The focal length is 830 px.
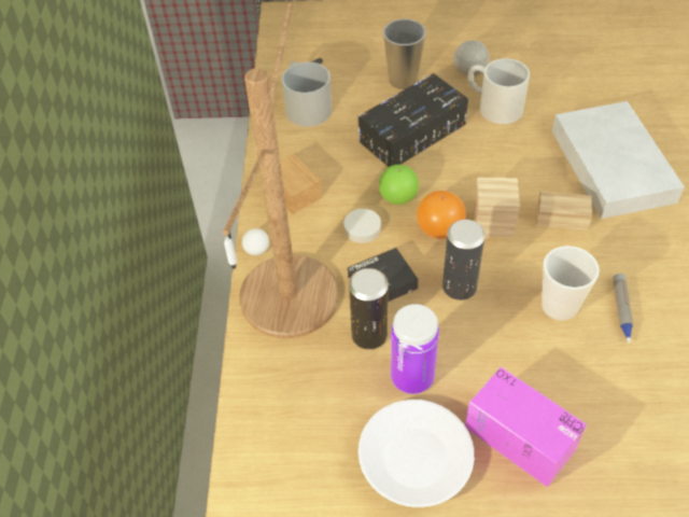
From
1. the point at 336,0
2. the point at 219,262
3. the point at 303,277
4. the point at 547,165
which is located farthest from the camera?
the point at 219,262

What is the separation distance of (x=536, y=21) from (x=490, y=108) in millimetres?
316

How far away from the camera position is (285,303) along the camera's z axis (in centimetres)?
125.7

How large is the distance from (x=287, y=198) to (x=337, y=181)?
0.108 m

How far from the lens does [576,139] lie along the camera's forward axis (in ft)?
4.637

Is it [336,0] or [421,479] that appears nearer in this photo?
[421,479]

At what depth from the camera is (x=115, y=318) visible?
1562 mm

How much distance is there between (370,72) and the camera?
1.602 meters

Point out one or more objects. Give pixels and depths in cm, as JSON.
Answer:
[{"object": "mug", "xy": [502, 98], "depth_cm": 145.6}, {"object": "jar", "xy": [413, 348], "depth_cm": 107.3}, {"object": "block", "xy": [563, 210], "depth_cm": 132.0}]

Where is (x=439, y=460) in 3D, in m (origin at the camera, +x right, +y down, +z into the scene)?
(0.126, 0.267, 1.104)

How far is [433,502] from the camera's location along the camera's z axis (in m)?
1.049

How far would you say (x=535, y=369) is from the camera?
3.898 feet

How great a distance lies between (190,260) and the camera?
2225 millimetres

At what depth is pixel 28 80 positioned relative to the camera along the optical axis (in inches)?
46.32

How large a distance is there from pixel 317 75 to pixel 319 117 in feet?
0.269

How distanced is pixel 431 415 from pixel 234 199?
5.244 ft

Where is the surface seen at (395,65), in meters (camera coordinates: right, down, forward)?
(0.093, -0.353, 1.521)

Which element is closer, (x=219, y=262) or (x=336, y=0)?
(x=336, y=0)
